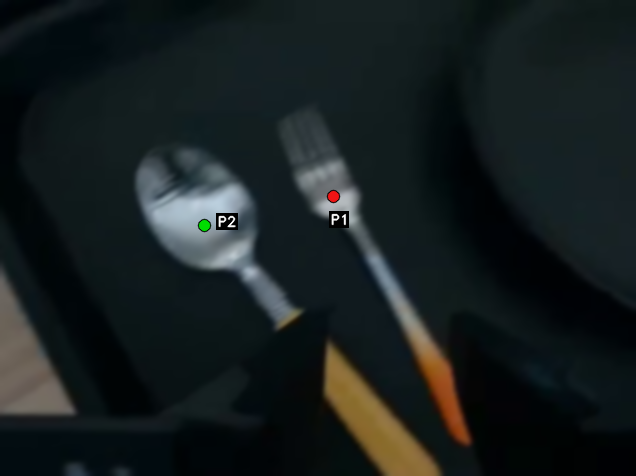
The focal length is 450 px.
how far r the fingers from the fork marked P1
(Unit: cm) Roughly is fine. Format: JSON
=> {"answer_cm": 11}
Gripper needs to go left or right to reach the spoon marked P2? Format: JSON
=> {"answer": "left"}
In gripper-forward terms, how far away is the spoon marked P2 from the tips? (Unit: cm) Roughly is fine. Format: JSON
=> {"answer_cm": 8}
